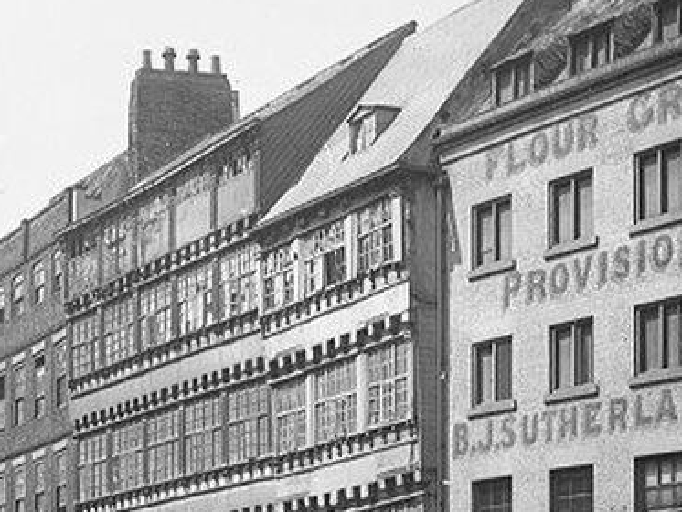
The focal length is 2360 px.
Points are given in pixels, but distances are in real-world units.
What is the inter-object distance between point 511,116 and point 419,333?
4.92m

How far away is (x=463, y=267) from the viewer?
47.5 m

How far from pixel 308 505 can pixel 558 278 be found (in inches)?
430

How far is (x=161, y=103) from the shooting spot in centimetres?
6862

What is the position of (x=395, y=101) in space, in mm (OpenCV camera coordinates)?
(1277, -3608, 55421)

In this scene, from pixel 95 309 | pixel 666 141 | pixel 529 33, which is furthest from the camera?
pixel 95 309

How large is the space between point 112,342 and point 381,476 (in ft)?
60.8

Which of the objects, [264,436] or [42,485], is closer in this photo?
[264,436]

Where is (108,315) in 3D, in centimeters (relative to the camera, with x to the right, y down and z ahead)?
(-656, 167, 6638)

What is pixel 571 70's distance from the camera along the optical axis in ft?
150

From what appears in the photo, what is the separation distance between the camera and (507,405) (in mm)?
45360

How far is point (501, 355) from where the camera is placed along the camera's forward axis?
1824 inches

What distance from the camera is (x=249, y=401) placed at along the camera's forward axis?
56.9m

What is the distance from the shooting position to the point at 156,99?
6856 centimetres

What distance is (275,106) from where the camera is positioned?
58518mm

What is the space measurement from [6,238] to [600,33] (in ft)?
116

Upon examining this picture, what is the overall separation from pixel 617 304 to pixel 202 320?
1911cm

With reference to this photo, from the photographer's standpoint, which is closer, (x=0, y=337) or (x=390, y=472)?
(x=390, y=472)

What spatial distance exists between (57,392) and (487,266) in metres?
26.3

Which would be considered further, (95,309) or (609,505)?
(95,309)

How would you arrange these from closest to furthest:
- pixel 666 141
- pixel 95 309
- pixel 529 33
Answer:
pixel 666 141 < pixel 529 33 < pixel 95 309

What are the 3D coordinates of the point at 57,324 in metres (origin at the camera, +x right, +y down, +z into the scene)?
(-8.50, 2.05, 70.41)

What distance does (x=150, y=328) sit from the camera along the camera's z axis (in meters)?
63.3
